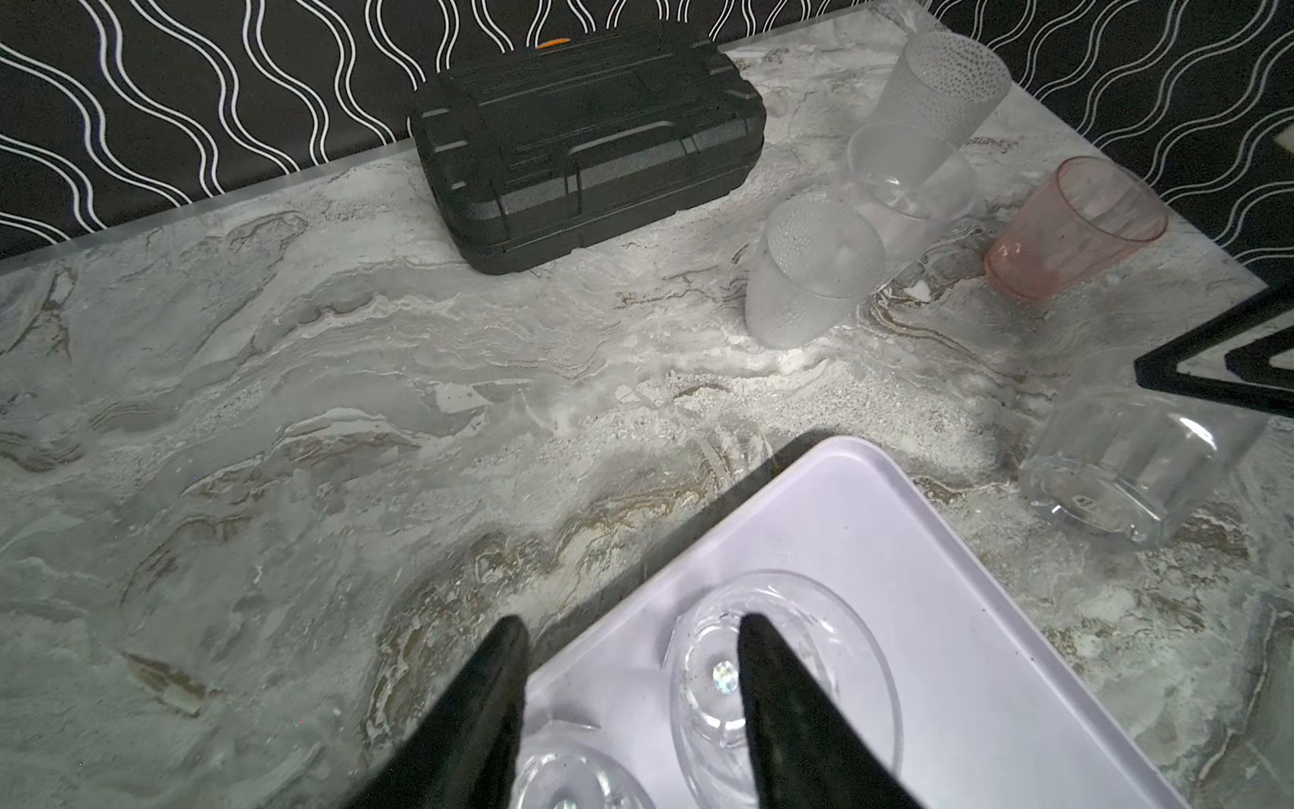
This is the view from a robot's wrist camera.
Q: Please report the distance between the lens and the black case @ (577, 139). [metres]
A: Approximately 0.302 metres.
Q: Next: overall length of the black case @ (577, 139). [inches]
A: Approximately 9.3 inches.
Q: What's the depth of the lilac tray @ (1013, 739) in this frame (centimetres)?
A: Approximately 23.8 centimetres.
